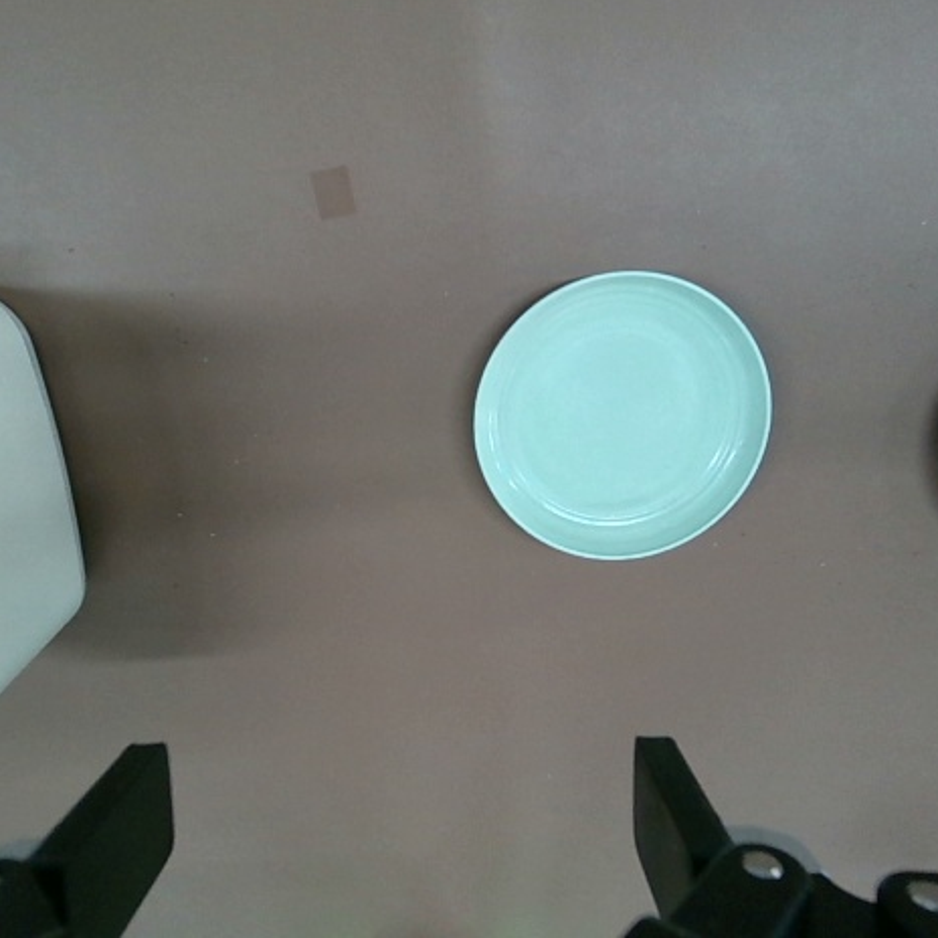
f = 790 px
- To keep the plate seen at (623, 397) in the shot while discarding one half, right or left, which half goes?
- Left
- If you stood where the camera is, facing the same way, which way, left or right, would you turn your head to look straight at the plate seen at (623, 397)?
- Right
